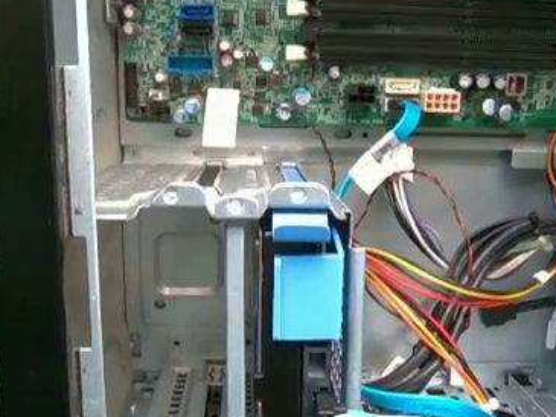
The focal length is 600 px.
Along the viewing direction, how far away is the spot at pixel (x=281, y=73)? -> Around 11.8 in
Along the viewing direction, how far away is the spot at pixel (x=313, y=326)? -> Around 7.1 in
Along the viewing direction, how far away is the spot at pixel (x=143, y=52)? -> Around 11.7 in
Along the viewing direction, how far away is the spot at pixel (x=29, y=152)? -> Around 5.9 in
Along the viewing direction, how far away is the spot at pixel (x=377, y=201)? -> Around 12.9 in
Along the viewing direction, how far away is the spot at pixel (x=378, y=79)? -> Around 12.0 in
